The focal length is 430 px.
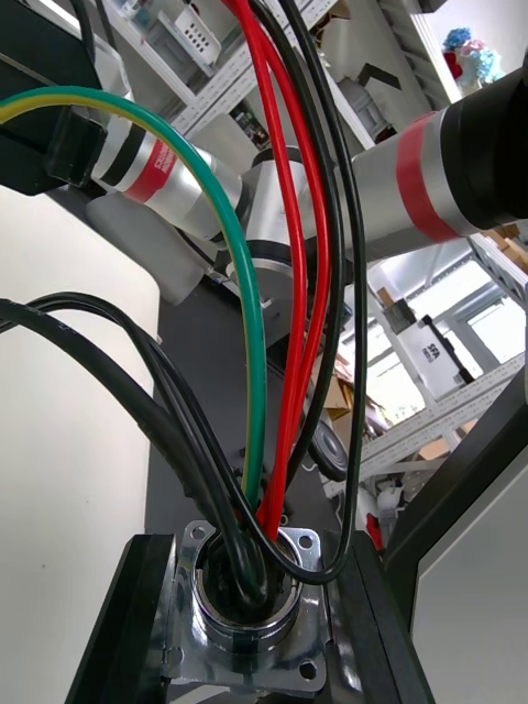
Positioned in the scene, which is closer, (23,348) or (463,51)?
(23,348)

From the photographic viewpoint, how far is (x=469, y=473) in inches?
5.95

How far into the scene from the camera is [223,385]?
2250 mm

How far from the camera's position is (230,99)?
2.037 metres

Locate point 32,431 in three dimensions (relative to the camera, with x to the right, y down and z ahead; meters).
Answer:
(-0.255, 0.091, 0.481)

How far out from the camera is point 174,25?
5.664 feet

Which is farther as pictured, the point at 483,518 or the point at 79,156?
the point at 79,156

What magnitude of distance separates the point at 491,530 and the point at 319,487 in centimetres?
242.5

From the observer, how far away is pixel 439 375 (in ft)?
7.330

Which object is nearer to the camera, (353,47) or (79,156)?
(79,156)

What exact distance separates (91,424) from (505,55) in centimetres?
315.6

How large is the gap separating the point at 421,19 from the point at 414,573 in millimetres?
2777

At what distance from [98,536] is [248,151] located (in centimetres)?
159.0

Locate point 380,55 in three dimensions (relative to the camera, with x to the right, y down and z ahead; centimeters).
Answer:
(70.9, -174.9, 252.8)

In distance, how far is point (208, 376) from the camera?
85.81 inches

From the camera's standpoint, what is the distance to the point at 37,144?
0.165 m

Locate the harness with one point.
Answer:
(298, 277)

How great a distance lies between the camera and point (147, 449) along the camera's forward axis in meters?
0.615
